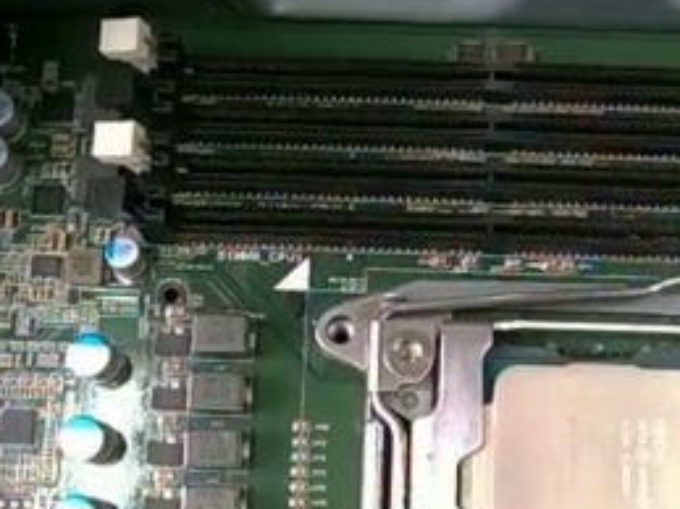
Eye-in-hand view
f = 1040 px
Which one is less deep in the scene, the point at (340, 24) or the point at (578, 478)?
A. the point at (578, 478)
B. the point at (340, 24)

A. the point at (578, 478)

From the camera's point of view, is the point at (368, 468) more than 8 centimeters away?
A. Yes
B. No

A. Yes

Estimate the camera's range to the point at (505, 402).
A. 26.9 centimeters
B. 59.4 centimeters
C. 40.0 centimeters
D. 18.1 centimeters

D. 18.1 centimeters

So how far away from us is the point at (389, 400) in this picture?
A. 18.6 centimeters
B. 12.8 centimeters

A. 18.6 centimeters

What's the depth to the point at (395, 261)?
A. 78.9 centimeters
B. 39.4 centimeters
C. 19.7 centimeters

C. 19.7 centimeters

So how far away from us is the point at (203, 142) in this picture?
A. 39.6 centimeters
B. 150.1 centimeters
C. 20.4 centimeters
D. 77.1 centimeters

C. 20.4 centimeters

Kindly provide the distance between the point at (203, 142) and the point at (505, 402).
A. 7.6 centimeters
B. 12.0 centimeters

A. 7.6 centimeters

